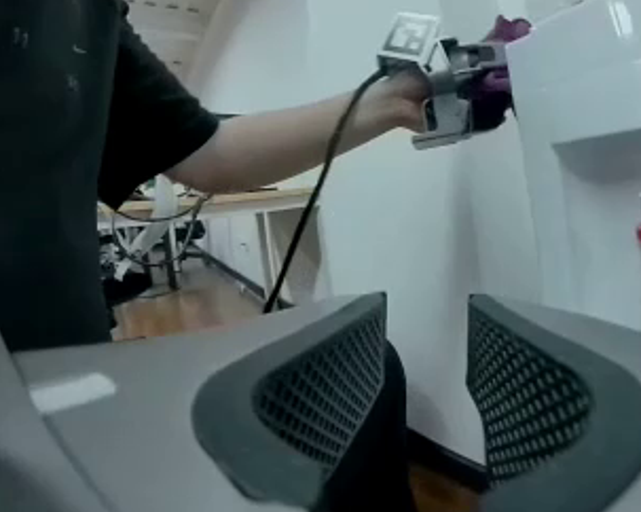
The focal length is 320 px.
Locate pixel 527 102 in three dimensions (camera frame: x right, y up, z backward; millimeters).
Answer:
(154, 110, -186)

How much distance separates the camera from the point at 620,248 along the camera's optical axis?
180 millimetres

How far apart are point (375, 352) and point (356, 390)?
1.4 cm

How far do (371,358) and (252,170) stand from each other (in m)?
0.309

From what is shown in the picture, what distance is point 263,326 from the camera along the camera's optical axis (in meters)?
0.098

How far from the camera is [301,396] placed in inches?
3.47

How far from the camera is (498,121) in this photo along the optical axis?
1.029 feet

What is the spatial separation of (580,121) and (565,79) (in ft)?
0.113

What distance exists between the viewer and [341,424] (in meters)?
0.105

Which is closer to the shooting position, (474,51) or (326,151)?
(474,51)

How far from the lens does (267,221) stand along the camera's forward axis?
7.180 feet

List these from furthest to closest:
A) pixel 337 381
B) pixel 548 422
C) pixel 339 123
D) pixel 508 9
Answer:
pixel 508 9 → pixel 339 123 → pixel 337 381 → pixel 548 422

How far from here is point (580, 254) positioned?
7.68 inches

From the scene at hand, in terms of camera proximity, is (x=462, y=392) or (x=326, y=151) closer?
(x=326, y=151)

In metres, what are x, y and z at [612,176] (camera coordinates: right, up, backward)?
(0.215, 0.044, -0.169)

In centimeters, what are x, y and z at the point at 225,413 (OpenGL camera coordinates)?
(-1.9, -3.1, -6.7)

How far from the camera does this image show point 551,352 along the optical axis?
0.218 ft

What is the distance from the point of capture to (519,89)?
0.188m

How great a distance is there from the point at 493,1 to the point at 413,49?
0.508m

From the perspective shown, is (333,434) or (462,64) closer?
(333,434)

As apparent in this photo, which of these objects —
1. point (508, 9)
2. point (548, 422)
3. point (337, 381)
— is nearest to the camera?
point (548, 422)

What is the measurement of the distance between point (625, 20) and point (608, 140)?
0.290 ft
